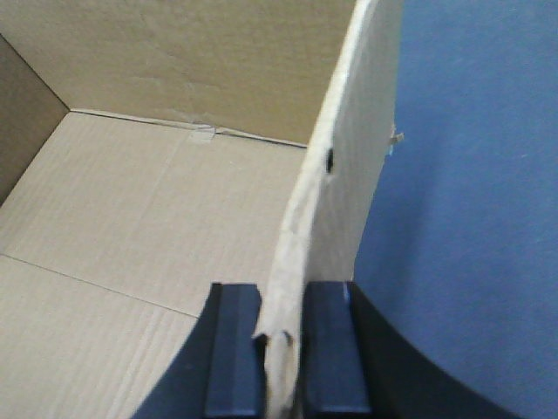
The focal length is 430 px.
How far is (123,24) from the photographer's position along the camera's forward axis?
290mm

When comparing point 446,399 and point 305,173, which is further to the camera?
point 305,173

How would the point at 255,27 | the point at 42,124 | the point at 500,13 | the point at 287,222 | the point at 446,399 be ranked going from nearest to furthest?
the point at 446,399, the point at 287,222, the point at 255,27, the point at 42,124, the point at 500,13

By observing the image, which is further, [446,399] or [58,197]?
[58,197]

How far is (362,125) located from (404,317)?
33.7 cm

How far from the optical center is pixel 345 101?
0.11 m

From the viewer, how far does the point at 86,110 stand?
0.41m

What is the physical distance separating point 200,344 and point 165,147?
305mm

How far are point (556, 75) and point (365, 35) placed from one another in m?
0.55

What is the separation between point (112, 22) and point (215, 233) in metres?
0.16

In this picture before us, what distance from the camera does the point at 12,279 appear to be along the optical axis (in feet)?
1.10

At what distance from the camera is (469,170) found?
497mm

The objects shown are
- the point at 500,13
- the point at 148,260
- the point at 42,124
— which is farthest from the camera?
the point at 500,13

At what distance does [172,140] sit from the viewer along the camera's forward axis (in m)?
0.37

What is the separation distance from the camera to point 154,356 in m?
0.28

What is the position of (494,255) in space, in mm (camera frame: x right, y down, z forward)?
(218, 61, 439)

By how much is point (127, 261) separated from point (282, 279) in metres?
0.26

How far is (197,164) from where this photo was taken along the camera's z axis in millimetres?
354

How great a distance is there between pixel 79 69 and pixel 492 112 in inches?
18.22

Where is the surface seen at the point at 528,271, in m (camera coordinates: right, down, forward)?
(0.244, 0.075, 0.424)

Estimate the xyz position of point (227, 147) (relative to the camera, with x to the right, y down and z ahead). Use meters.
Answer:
(-0.042, -0.039, 0.355)

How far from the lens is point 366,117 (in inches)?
5.47

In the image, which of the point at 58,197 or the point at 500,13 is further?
the point at 500,13
